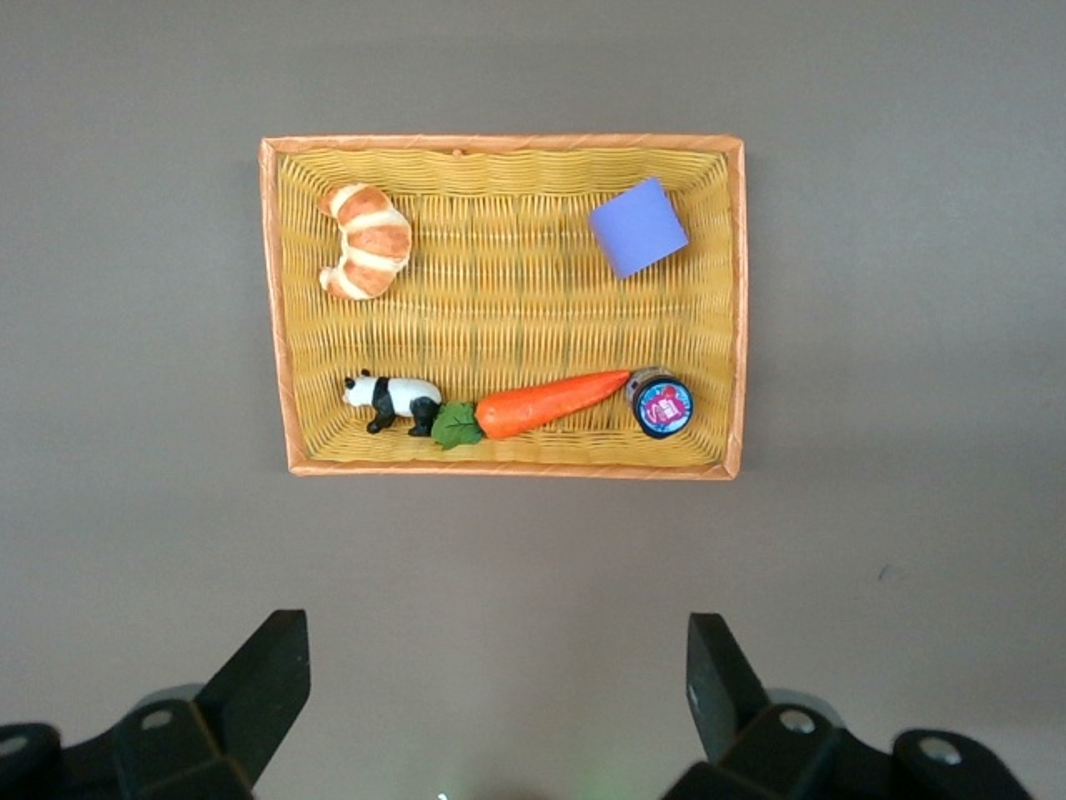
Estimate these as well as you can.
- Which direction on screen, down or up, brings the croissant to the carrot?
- down
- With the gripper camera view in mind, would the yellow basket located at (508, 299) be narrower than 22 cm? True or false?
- false
